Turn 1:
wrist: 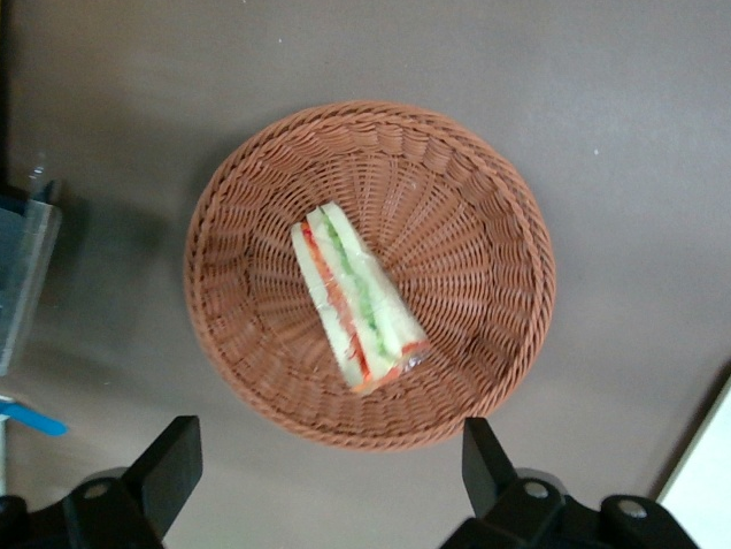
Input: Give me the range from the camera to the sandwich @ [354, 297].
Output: I'd say 314 mm.
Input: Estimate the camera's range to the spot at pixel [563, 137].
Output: 357 mm or so.
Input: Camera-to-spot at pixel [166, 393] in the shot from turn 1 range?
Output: 466 mm, roughly.
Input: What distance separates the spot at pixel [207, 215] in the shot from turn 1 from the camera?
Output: It's about 342 mm away.
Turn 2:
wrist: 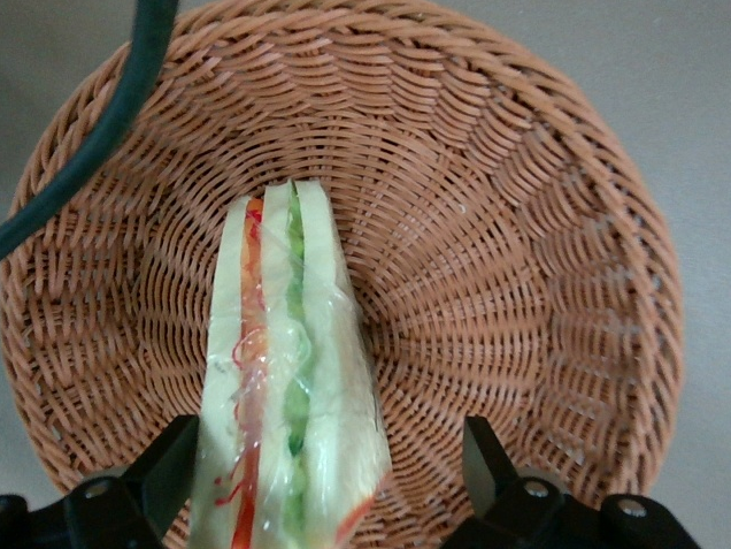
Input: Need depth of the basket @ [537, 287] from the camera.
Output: About 210 mm.
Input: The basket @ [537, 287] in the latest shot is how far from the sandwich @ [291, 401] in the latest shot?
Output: It's about 130 mm.
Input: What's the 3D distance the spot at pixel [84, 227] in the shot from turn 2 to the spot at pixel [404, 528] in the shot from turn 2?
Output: About 223 mm, straight-line.
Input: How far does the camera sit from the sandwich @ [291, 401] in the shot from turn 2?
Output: Roughly 142 mm from the viewpoint.
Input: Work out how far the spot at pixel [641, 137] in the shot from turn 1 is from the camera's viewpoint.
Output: I'd say 352 mm.
